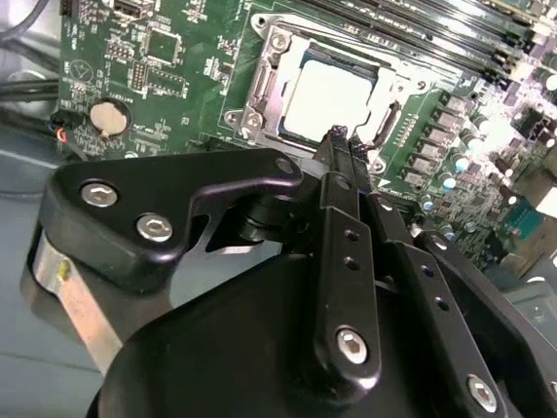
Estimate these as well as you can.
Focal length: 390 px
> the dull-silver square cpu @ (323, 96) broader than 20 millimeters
yes
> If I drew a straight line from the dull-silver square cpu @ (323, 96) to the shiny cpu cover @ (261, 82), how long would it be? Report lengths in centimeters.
My estimate is 3.4 centimeters.
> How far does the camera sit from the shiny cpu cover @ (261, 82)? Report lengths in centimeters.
The depth is 20.8 centimeters.
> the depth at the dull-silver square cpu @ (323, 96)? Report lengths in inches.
Somewhere near 8.3 inches.
